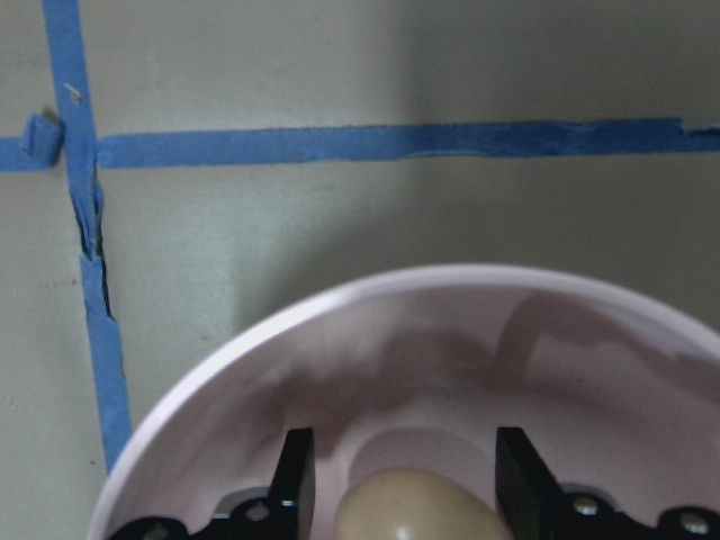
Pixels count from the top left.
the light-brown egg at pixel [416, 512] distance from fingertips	0.7 inches
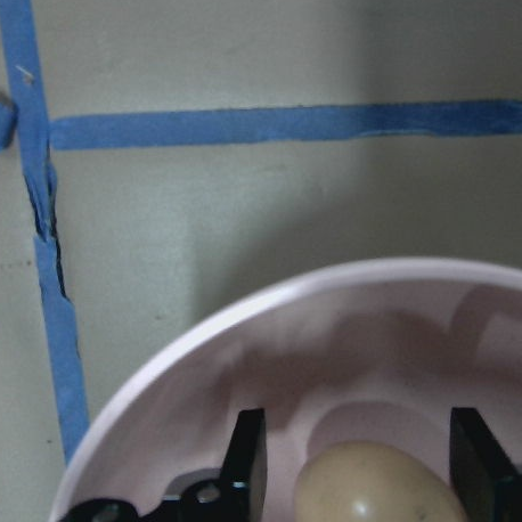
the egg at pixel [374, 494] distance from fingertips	0.7 inches
